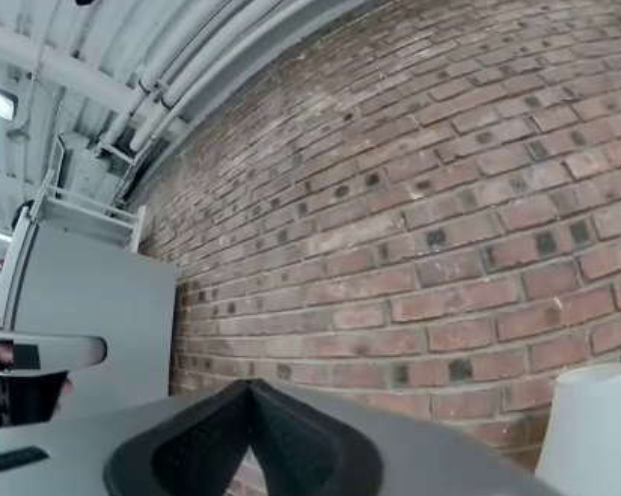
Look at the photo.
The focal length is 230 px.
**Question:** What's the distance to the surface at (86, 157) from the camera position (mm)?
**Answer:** approximately 1217 millimetres

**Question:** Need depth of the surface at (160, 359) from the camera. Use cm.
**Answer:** approximately 57.5 centimetres

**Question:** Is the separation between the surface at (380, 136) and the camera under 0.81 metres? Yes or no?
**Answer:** yes

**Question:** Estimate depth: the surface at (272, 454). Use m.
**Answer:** approximately 0.074 metres

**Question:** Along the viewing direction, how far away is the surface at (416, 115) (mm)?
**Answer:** approximately 529 millimetres

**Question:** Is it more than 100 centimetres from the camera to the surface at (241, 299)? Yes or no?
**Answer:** no

